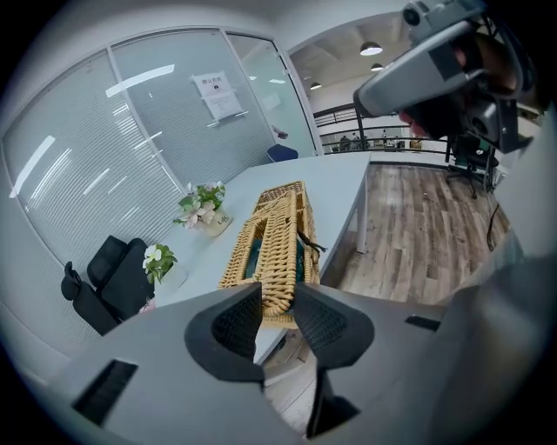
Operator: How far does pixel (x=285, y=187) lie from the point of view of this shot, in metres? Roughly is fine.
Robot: 0.35
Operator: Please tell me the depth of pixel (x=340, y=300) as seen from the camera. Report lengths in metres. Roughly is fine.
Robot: 0.07
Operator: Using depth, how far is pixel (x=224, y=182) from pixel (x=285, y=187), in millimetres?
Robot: 902
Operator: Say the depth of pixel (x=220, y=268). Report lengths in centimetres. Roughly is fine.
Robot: 34
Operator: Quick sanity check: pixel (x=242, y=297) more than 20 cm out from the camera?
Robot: no
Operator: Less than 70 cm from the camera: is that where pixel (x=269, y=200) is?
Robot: yes
